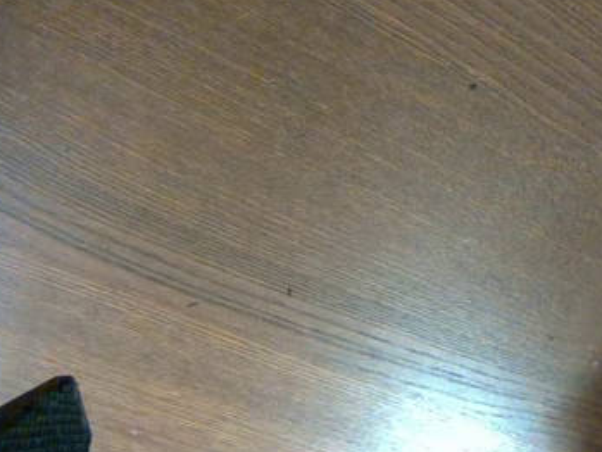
distance camera to the point at x=49, y=313	301 millimetres
the point at x=380, y=206 depth	288 millimetres
depth reading for the point at x=276, y=137	274 millimetres
closest between the point at x=49, y=251 and the point at x=561, y=390	The point at x=49, y=251
3D distance between the point at x=49, y=251 and the point at x=233, y=0	151 millimetres
the point at x=250, y=57 depth estimate	261 millimetres
estimated 3D distance, the point at x=380, y=206 to the point at x=561, y=390	171 millimetres
